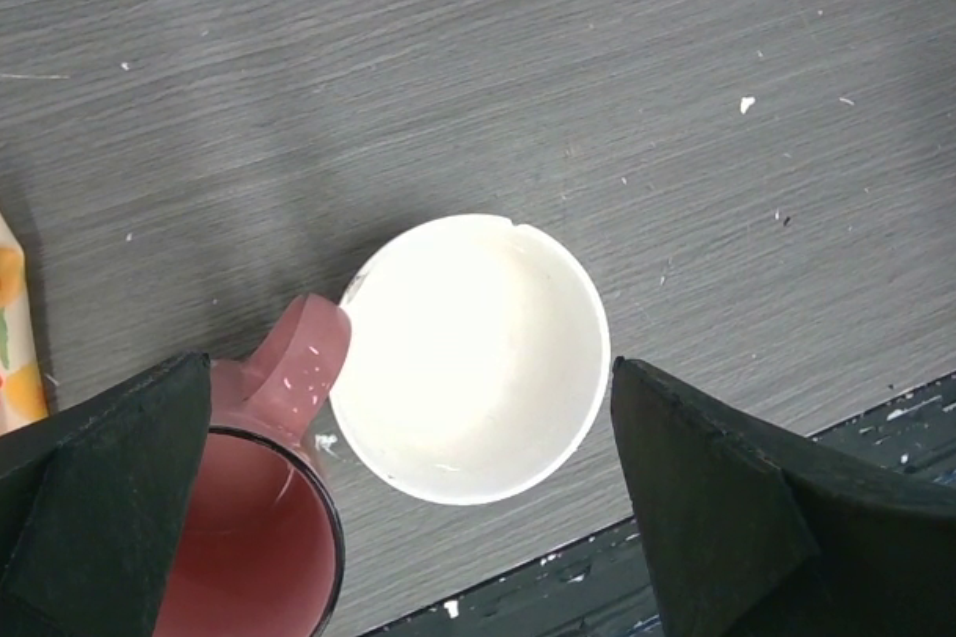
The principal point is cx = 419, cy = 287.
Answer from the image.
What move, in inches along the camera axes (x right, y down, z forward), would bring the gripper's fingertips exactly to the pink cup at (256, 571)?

(-2.3, 3.4, 3.9)

